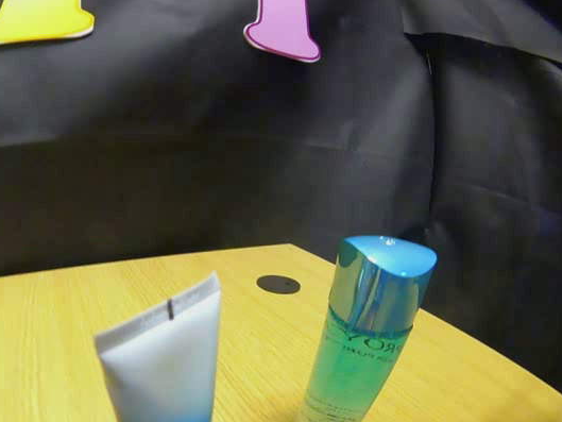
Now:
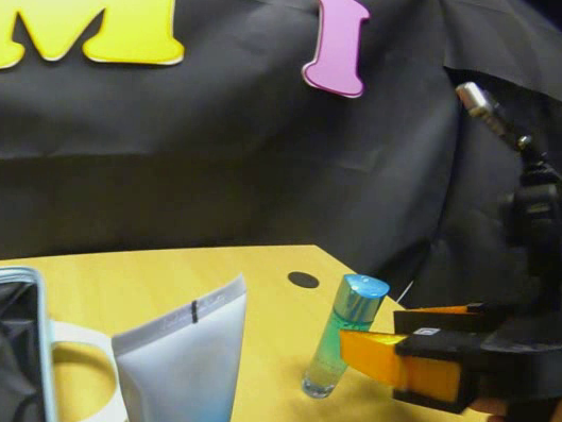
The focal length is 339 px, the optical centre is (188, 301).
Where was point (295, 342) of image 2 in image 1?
[277, 377]
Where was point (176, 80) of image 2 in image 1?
[87, 52]
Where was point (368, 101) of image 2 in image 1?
[328, 70]
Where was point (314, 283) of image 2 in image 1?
[294, 287]
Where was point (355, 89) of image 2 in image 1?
[310, 53]
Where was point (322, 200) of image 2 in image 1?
[289, 187]
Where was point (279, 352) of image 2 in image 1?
[252, 396]
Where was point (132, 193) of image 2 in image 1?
[40, 194]
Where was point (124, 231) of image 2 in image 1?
[37, 244]
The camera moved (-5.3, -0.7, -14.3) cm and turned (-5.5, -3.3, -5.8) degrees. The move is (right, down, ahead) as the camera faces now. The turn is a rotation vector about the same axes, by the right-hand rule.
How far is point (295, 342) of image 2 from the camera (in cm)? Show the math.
Match in image 1: (277, 377)
Lens distortion: too large to triangulate
Depth ≈ 39.3 cm
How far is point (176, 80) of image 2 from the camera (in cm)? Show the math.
Match in image 1: (87, 52)
Lens distortion: too large to triangulate
Depth ≈ 40.4 cm
